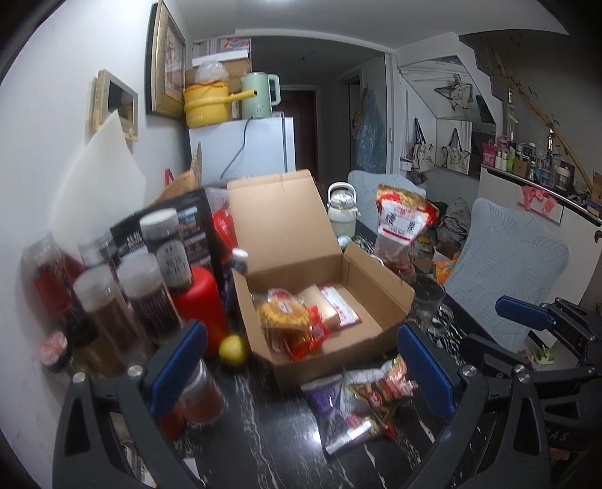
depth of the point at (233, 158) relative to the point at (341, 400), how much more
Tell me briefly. I'd say 74.6cm.
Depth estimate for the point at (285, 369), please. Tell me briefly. 29.3cm.
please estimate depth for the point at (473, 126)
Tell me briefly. Close to 185.7cm.
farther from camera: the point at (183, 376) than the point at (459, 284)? Nope
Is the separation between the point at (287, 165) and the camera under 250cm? Yep
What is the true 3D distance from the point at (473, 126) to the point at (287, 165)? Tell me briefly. About 251.1cm.
